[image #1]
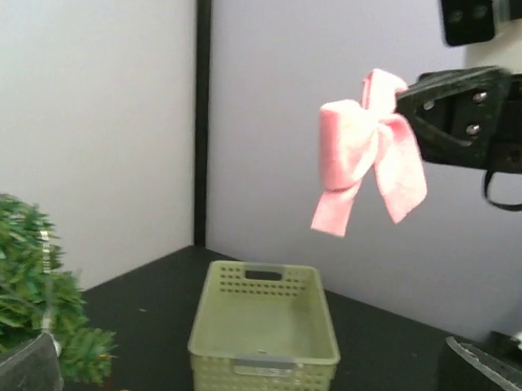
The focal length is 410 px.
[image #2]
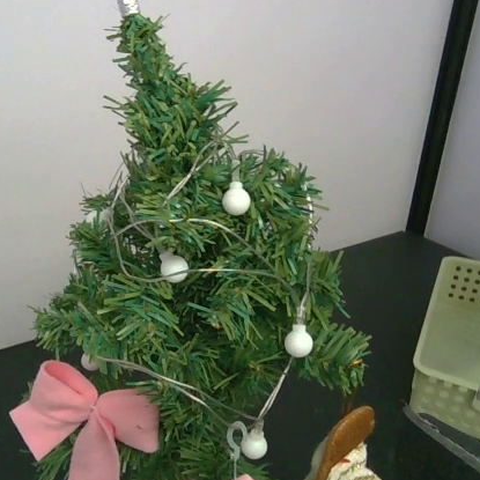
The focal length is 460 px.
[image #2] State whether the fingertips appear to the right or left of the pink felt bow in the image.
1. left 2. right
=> 2
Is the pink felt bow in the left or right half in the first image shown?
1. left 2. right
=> 2
